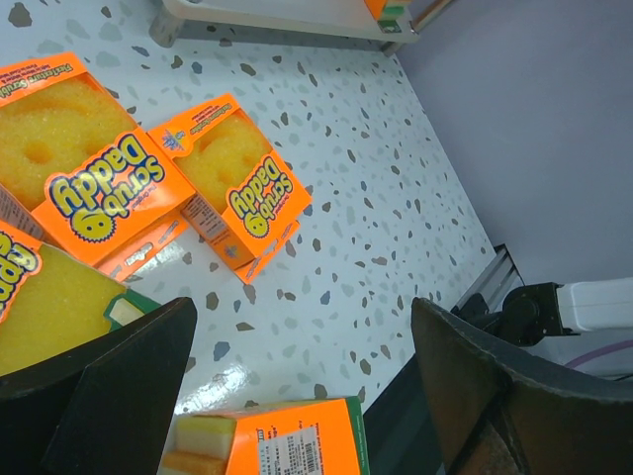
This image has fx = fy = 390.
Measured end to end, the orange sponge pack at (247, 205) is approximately 15.6 centimetres.
